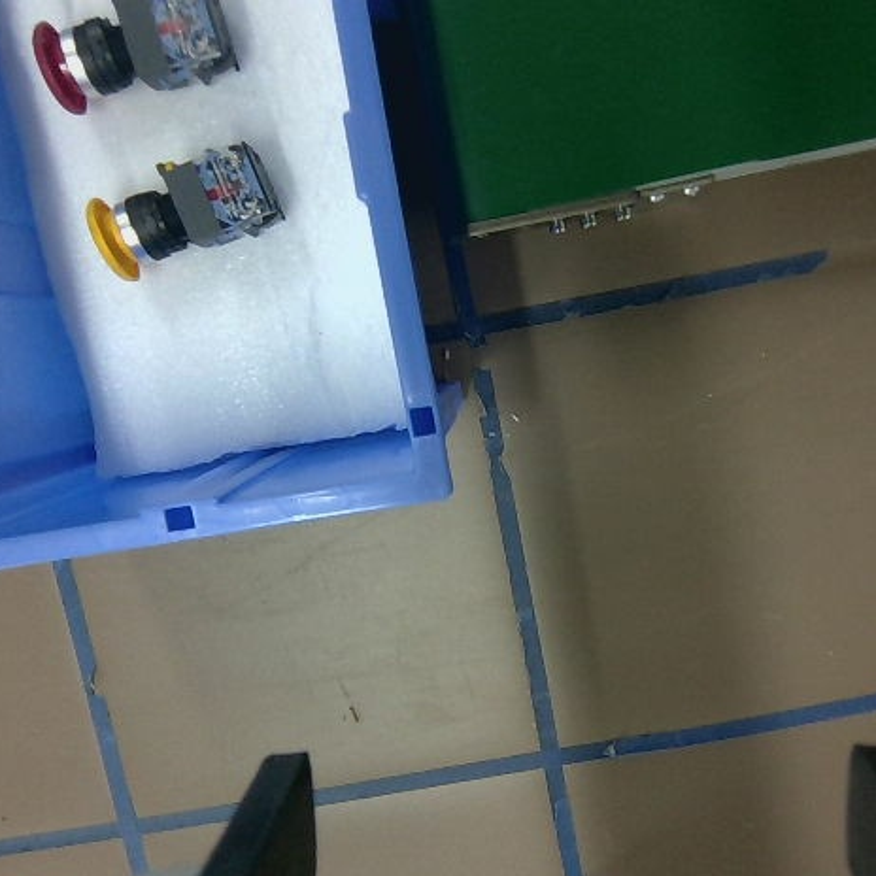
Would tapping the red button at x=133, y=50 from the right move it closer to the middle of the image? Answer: no
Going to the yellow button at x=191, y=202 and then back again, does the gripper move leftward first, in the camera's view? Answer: yes
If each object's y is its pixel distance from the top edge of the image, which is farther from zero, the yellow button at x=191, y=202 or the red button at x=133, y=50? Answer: the yellow button
